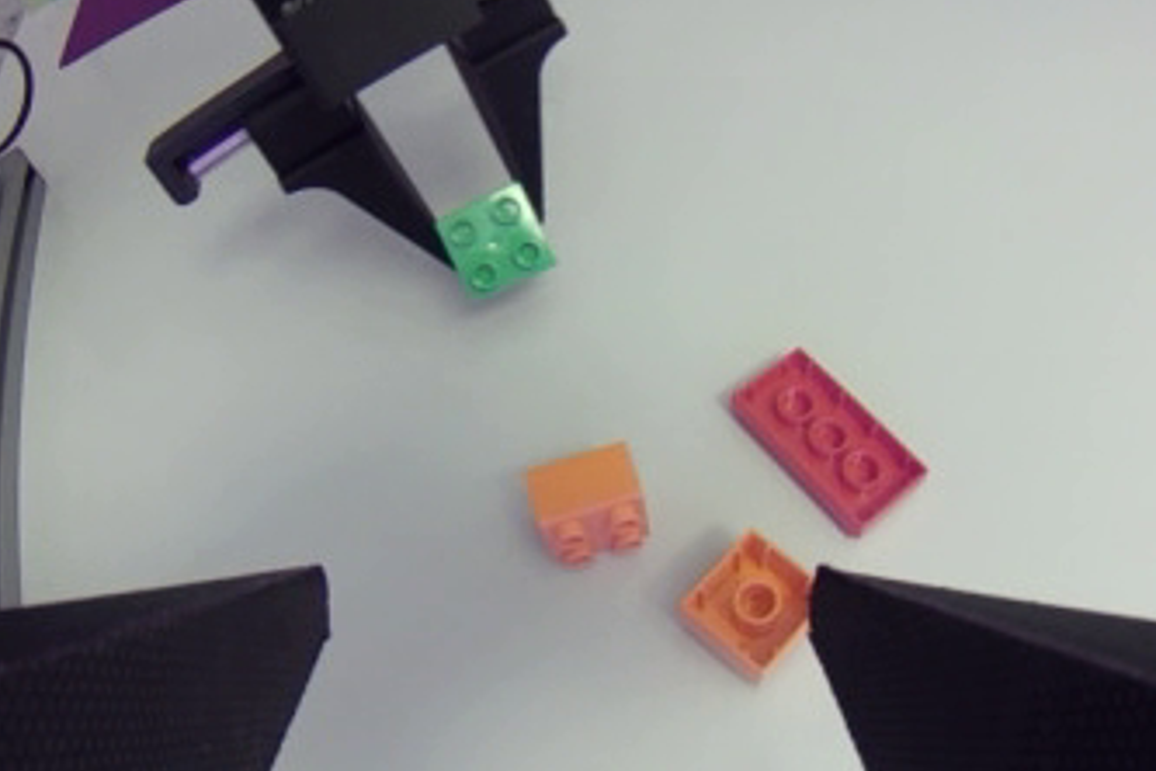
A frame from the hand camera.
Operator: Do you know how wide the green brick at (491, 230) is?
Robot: 31 mm
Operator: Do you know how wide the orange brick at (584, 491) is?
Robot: 30 mm
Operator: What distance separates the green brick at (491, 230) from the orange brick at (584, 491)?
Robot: 94 mm
